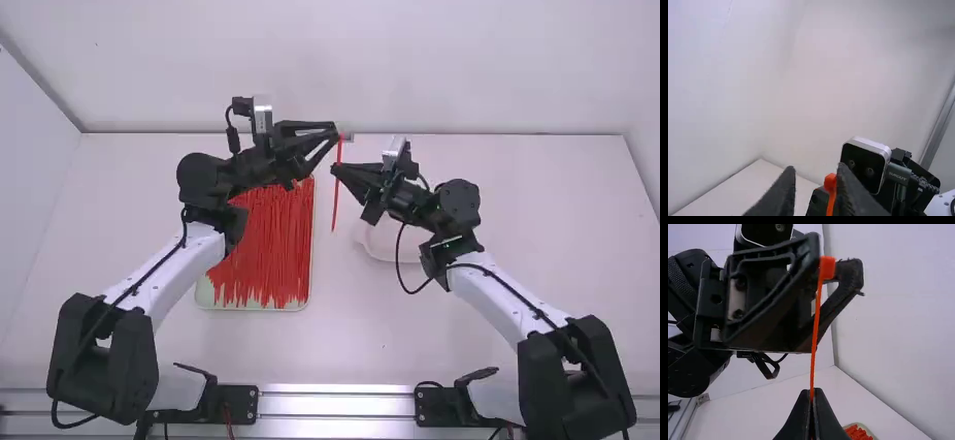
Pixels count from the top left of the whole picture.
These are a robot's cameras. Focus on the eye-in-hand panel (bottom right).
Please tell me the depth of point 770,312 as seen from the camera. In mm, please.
91

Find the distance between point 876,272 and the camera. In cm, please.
59.5

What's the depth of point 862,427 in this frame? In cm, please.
52.0

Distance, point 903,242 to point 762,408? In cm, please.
71.9

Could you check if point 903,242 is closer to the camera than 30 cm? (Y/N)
N

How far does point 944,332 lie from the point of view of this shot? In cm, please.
42.0

